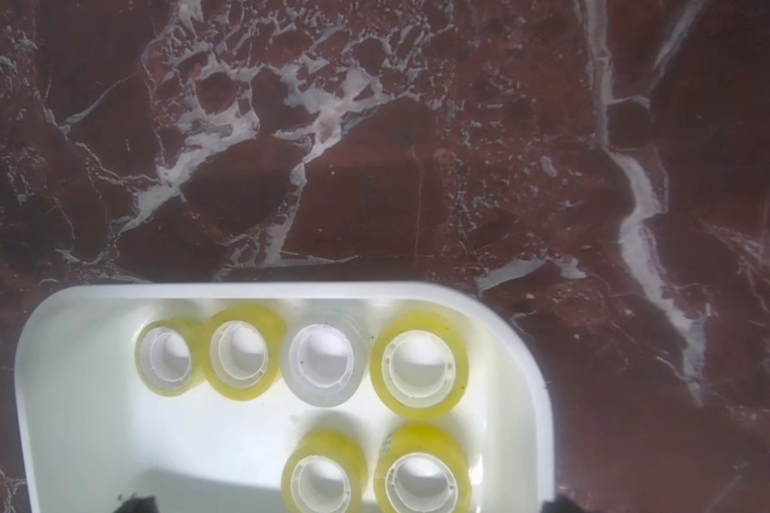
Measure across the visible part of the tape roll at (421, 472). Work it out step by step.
Real size ≈ 4.7 cm
Opposite edges: (374, 474), (470, 485)
Size in pixels = √((470 − 374)² + (485 − 474)²) = 97 px
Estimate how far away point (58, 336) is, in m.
0.200
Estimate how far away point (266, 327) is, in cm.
21.5
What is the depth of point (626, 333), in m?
0.189
